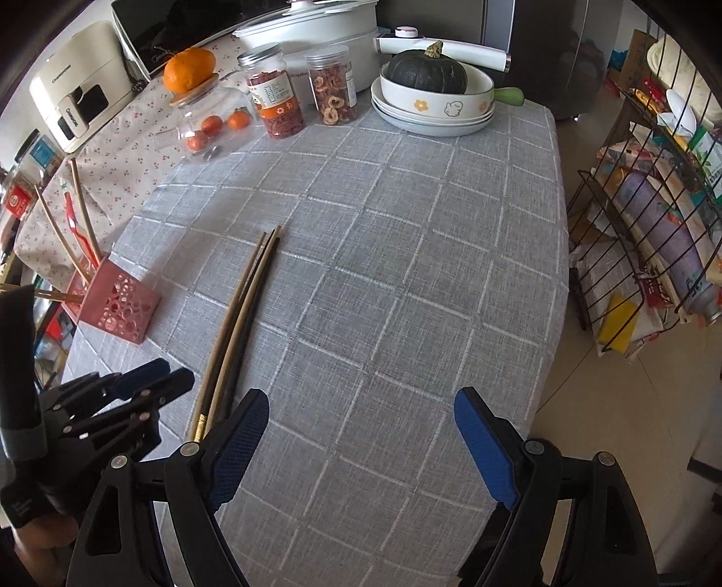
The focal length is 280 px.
The surface at <298, 172> and the surface at <497, 205>: which one is nearer to the camera? The surface at <497, 205>.
The surface at <585, 331> and the surface at <432, 304>: which one is nearer to the camera? The surface at <432, 304>.
The surface at <427, 328> and the surface at <405, 167>: which one is nearer to the camera? The surface at <427, 328>.
What's the depth of the surface at <501, 161> in this frame? Give it in centimeters. A rough figure will do. Spell it out. Twenty-eight centimetres.
How far from the surface at <427, 328> is the surface at <585, 331>? Give it in centimeters. A rough figure will do. Spell it out. Forty-seven centimetres.
How much is the distance from the surface at <405, 167> to the surface at <432, 304>? Give it in centimeters. A rough figure will do. Spell it out. Seventeen centimetres.
